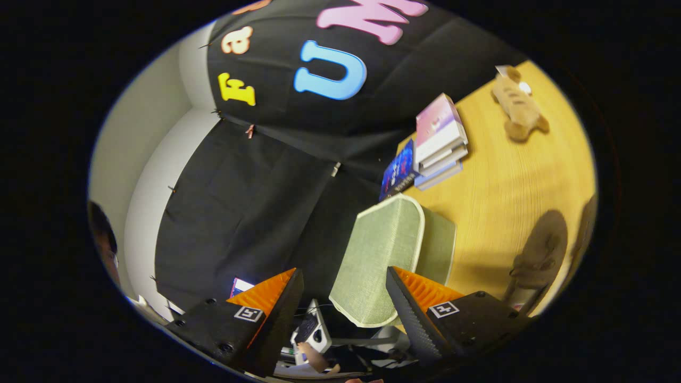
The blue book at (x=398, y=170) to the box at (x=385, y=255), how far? About 45.7 cm
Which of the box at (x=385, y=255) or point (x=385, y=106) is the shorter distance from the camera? The box at (x=385, y=255)
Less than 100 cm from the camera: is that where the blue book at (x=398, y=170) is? Yes
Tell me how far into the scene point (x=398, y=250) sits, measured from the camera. About 27.6 cm
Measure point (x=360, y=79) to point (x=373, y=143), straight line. About 51.6 cm
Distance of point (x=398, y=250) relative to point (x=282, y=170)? About 105.5 cm
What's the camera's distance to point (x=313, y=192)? About 114.0 cm
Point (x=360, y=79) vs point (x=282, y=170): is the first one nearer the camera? Yes
